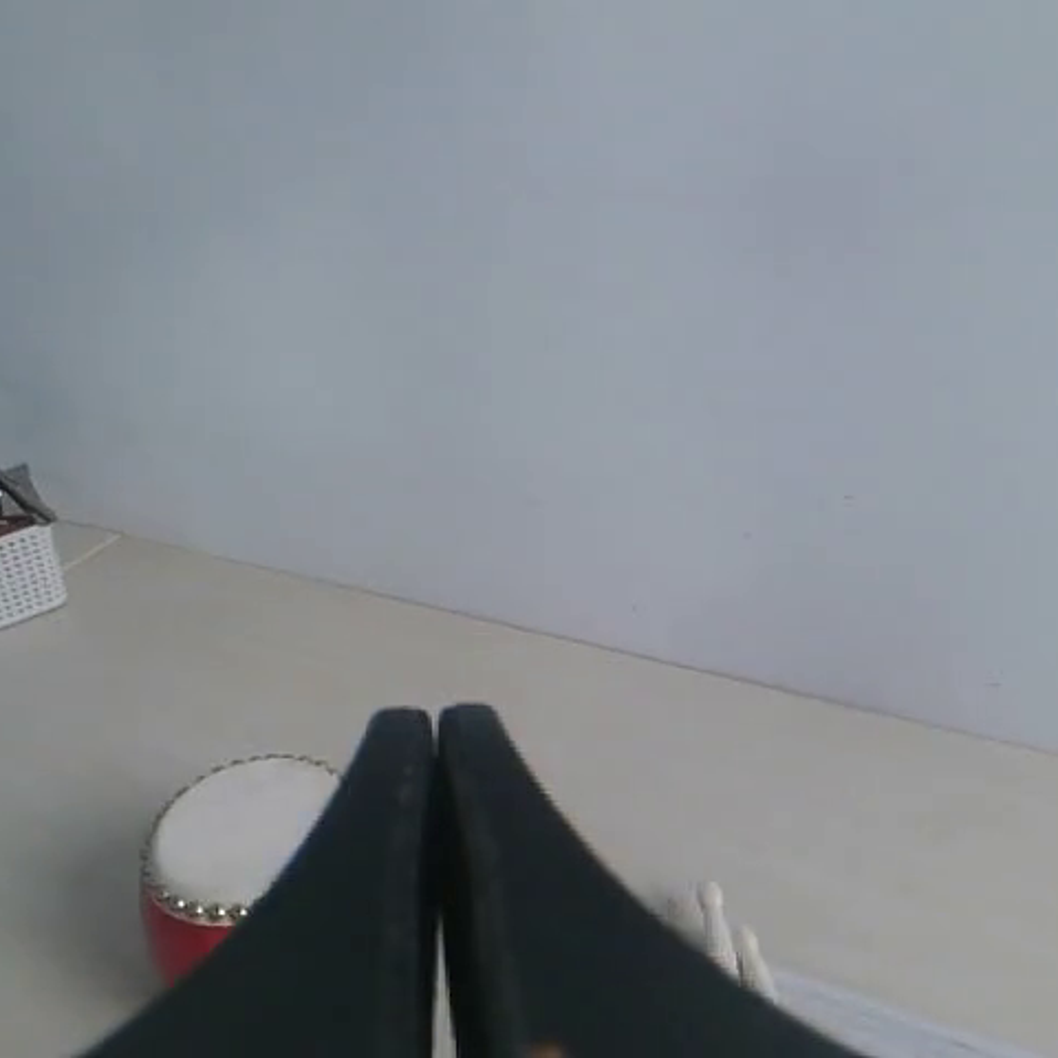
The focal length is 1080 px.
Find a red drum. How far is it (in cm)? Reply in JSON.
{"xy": [219, 867], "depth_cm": 57.7}
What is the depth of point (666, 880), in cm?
66.1
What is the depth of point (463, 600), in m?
0.962
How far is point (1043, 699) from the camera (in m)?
0.699
